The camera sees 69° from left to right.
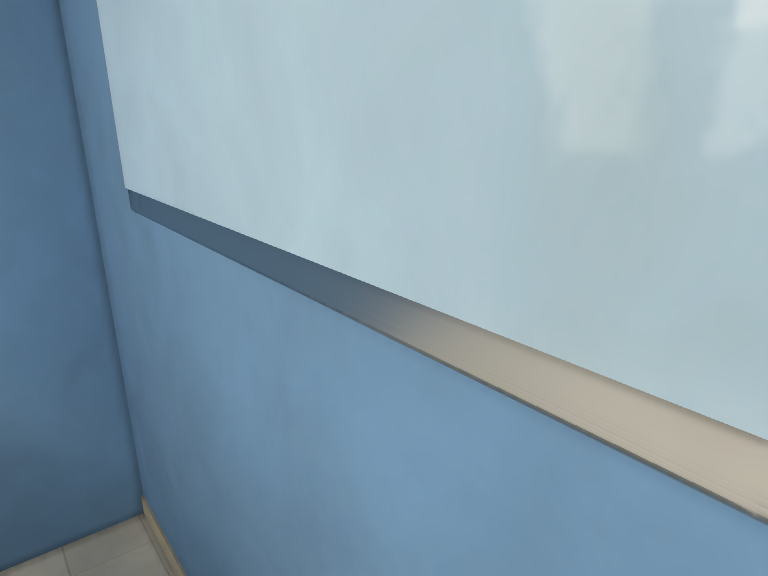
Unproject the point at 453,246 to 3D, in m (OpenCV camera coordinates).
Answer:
(0.056, -0.034, 0.453)

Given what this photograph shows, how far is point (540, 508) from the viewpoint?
21.42 inches

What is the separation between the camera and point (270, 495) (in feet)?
3.77

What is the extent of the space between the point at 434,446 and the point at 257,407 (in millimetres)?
547

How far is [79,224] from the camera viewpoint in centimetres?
204.1

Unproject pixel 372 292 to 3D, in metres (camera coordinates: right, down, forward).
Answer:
(-0.012, 0.005, 0.596)

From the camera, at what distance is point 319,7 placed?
537 millimetres

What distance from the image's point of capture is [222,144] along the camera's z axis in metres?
0.79

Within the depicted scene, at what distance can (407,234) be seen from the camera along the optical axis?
1.633ft

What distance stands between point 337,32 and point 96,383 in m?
2.10

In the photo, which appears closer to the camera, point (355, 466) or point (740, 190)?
point (740, 190)

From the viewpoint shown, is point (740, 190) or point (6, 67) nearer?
point (740, 190)

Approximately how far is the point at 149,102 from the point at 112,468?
1847 mm

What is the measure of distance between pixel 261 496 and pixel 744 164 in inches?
44.86

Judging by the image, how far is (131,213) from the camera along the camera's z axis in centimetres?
162.3

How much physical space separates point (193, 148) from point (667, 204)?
75.7cm

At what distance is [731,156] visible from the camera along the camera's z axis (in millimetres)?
280

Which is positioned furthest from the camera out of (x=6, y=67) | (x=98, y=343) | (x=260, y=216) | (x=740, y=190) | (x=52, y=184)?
(x=98, y=343)

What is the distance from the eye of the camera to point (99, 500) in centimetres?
233.0

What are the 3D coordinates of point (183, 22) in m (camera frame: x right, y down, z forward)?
(-0.293, -0.388, 0.817)

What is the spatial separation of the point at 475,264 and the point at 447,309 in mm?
55

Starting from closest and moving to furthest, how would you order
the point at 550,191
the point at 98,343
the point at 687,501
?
the point at 550,191 < the point at 687,501 < the point at 98,343

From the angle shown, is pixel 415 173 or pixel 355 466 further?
pixel 355 466
